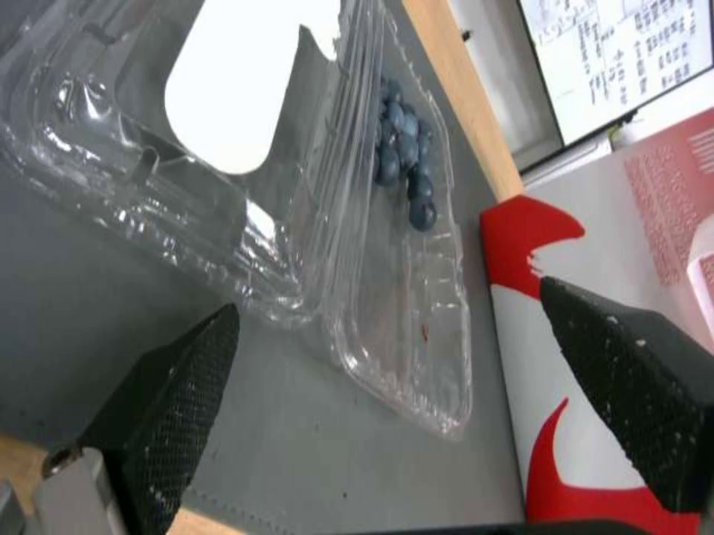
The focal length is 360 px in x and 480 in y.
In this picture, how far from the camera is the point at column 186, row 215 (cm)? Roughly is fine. 12 cm, roughly.
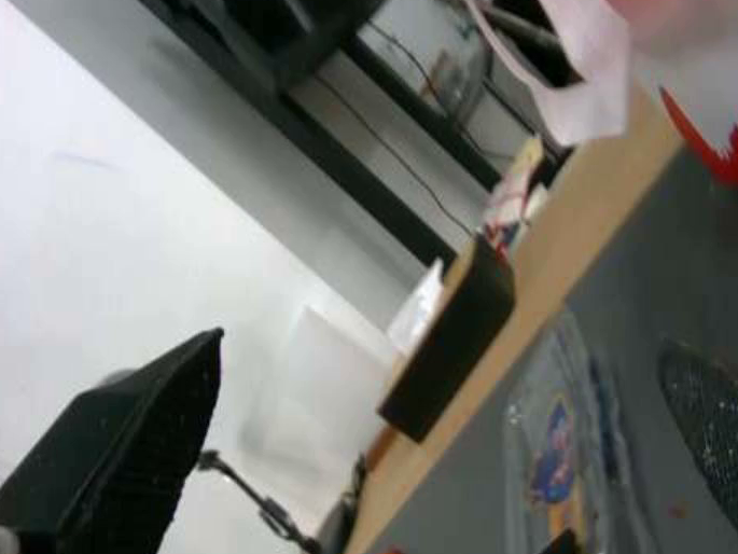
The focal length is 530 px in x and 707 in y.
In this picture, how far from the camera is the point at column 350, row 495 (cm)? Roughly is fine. 93 cm, roughly.
